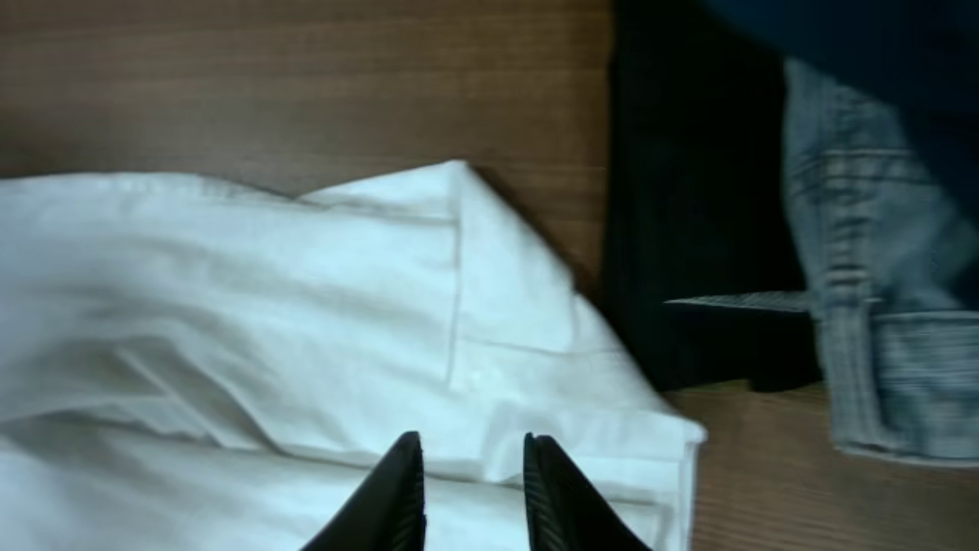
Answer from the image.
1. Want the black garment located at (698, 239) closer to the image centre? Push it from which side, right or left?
right
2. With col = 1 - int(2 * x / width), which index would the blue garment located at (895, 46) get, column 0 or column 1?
column 0
